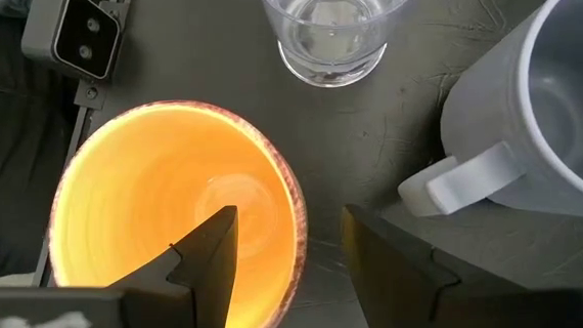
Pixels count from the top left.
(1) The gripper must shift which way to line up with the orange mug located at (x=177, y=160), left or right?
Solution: left
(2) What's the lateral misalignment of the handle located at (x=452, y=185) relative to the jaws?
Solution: 2.3 in to the right
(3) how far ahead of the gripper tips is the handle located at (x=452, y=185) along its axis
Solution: ~0.4 in
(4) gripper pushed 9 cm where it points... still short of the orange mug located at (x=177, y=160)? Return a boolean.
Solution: false
